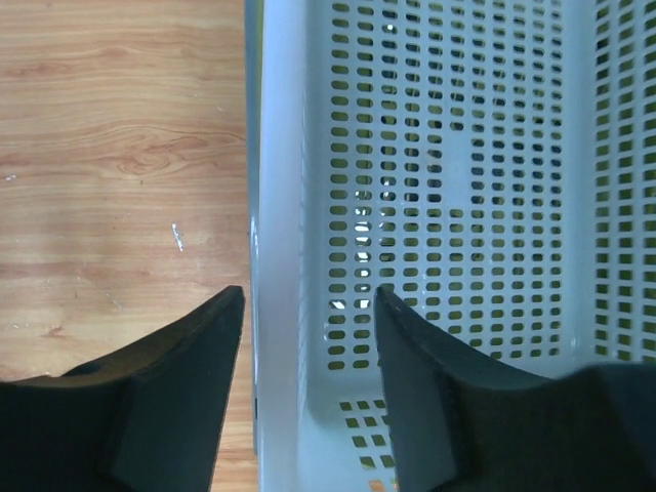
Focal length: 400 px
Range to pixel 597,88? Around 27.5 cm
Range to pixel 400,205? Around 26.0 cm
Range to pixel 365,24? Around 25.6 cm
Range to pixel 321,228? Around 24.6 cm
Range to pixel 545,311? Around 28.1 cm
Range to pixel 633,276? Around 25.2 cm
